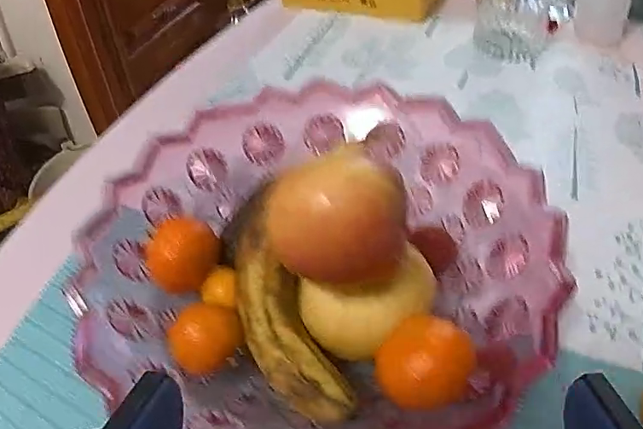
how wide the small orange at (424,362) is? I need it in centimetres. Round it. 4 centimetres
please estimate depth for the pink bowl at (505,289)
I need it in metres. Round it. 0.28 metres
